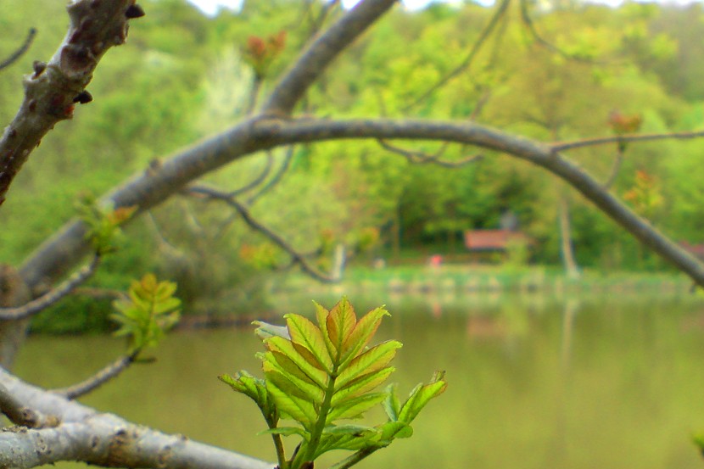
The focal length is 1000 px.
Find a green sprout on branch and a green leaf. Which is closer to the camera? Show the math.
Green sprout on branch: pixel (327, 393), depth ≈ 40.9 cm
Green leaf: pixel (146, 312), depth ≈ 70.6 cm
Compare the depths: 40.9 < 70.6
Answer: green sprout on branch
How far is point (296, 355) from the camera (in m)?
0.407
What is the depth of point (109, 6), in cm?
40.1
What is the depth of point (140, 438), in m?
0.623
